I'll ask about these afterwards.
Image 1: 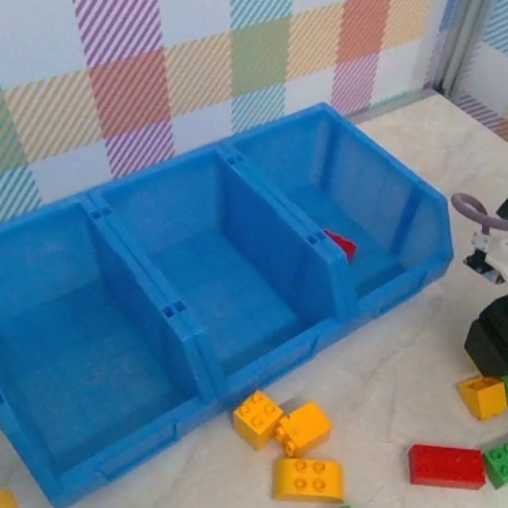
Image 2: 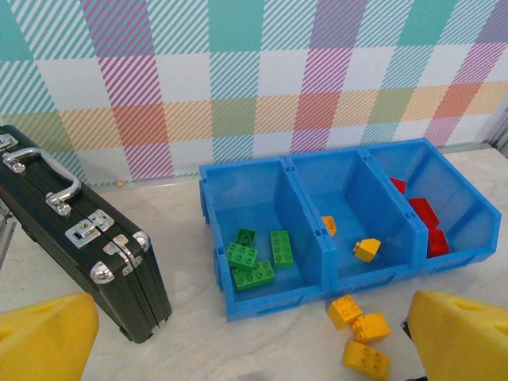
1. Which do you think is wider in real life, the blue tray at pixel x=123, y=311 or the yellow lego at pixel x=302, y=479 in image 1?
The blue tray
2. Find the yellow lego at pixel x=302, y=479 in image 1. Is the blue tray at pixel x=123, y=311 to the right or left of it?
Left
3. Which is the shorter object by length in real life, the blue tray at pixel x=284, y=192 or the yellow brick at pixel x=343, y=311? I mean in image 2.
The yellow brick
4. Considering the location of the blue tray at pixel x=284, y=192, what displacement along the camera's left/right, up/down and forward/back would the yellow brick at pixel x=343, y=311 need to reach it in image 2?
0.074 metres left, then 0.172 metres up, then 0.099 metres forward
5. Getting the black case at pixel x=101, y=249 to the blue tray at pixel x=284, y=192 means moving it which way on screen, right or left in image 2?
Right
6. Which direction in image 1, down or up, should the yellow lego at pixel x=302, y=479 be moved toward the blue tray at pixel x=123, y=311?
Up
